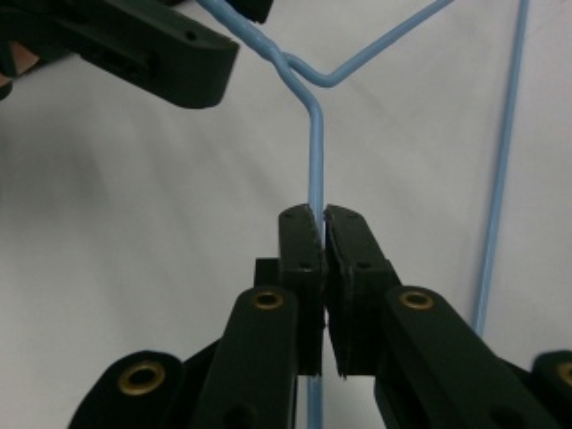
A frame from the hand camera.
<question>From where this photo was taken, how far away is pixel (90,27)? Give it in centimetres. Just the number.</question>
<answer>9.4</answer>
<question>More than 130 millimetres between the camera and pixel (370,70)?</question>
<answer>yes</answer>
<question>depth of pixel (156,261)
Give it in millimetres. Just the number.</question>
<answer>188</answer>
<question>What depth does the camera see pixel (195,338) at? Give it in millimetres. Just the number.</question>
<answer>167</answer>
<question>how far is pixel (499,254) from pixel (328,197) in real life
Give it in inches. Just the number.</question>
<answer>3.1</answer>
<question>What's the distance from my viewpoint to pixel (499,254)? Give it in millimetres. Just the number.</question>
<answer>163</answer>
